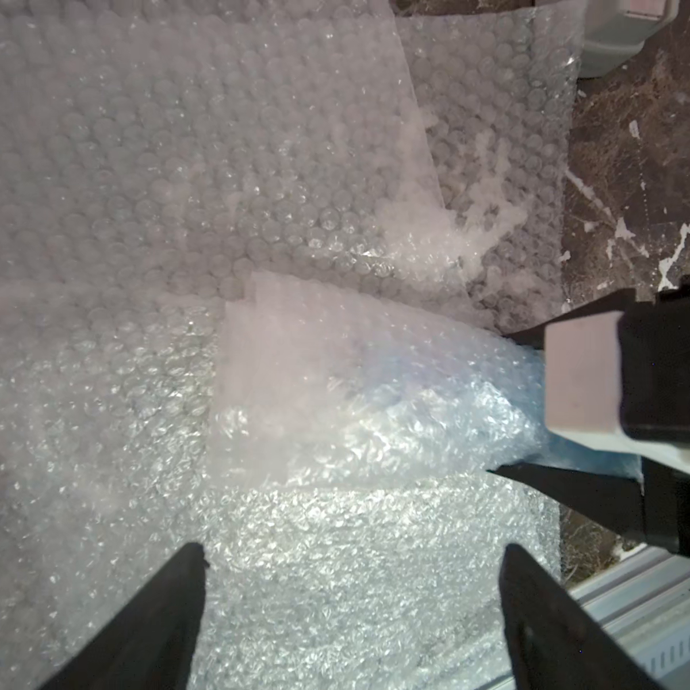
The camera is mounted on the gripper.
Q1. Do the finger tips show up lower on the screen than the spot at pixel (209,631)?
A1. no

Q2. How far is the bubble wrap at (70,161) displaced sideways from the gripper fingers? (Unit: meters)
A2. 0.118 to the left

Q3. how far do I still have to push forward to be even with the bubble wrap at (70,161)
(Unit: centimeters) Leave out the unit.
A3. 11.5

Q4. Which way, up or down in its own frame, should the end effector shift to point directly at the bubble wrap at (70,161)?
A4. up

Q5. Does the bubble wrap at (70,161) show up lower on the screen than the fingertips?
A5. no

